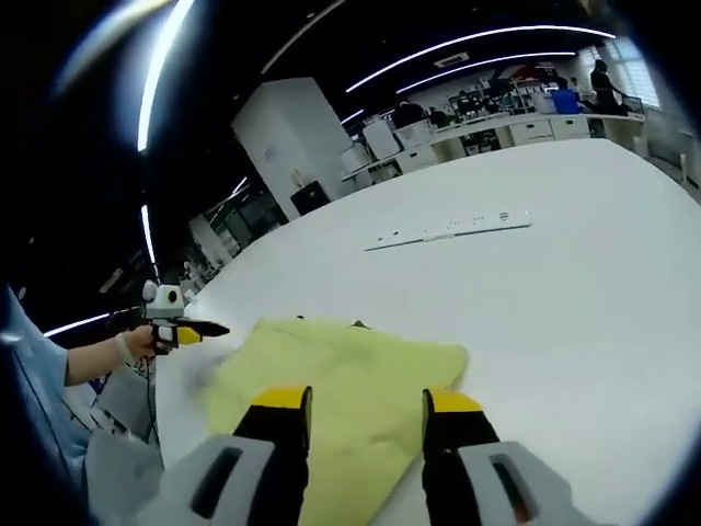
sensor-to-thin pale strip @ x=449, y=230 distance	33.7 centimetres
the thin pale strip @ x=449, y=230 to the spot at x=426, y=95 dist	559.1 centimetres
the spot at x=285, y=246 / the spot at x=275, y=189 distance	248.4 centimetres
the spot at x=275, y=189 depth (from camera)	288.4 centimetres
